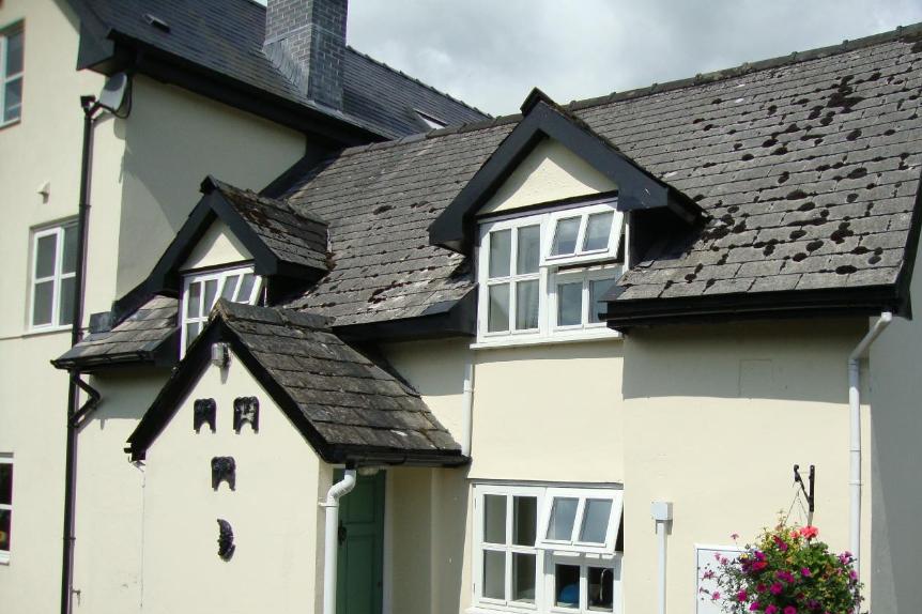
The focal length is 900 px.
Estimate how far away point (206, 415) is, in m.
8.49
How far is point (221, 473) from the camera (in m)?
8.34
